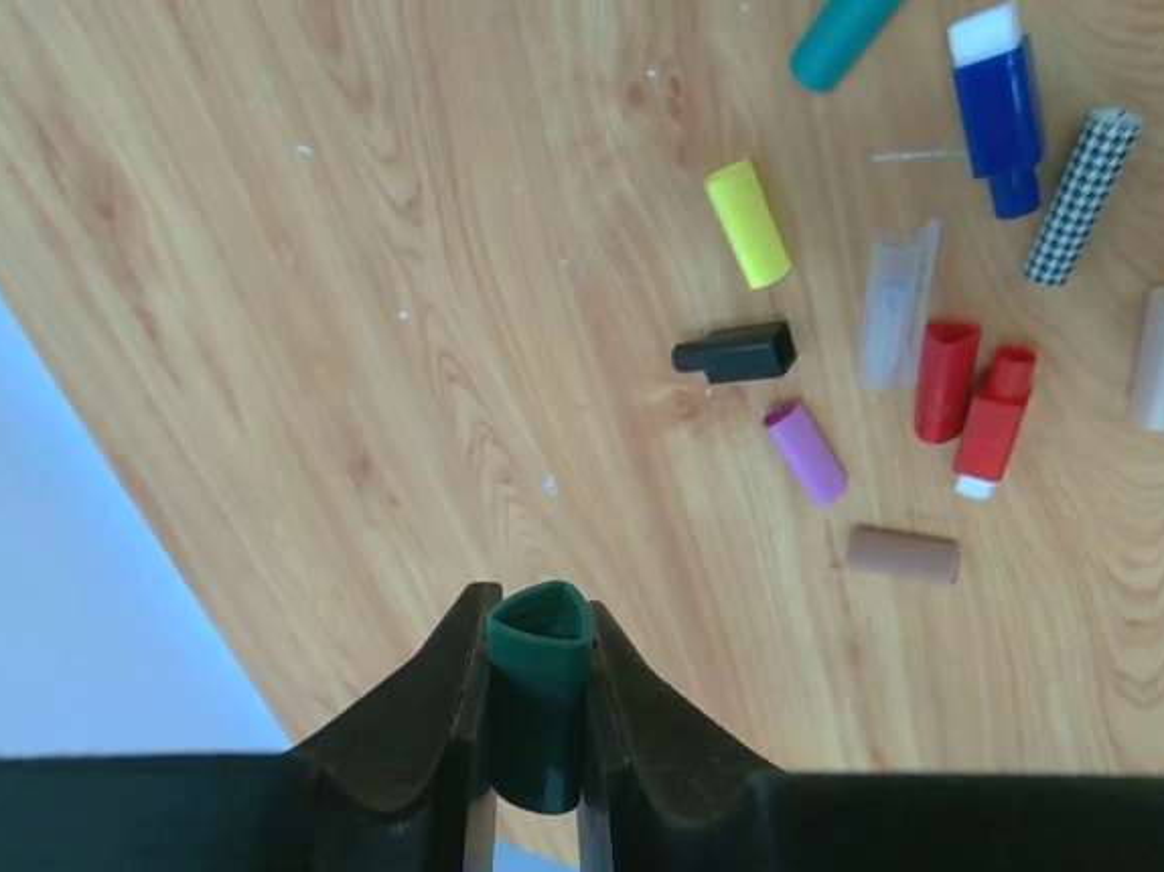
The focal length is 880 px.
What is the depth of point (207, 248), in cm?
36.0
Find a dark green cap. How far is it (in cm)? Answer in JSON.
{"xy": [542, 645], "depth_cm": 11.4}
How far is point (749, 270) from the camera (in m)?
0.225
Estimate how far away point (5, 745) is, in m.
0.537
